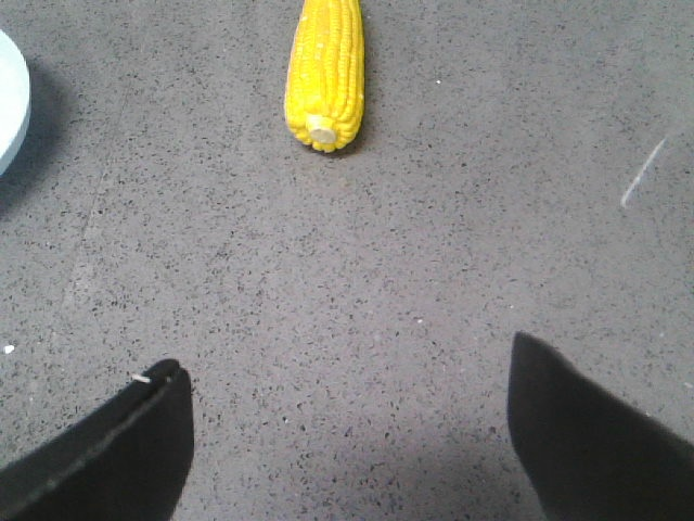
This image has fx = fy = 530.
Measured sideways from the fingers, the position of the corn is 1.7 centimetres left.
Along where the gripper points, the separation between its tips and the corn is 24.4 centimetres.
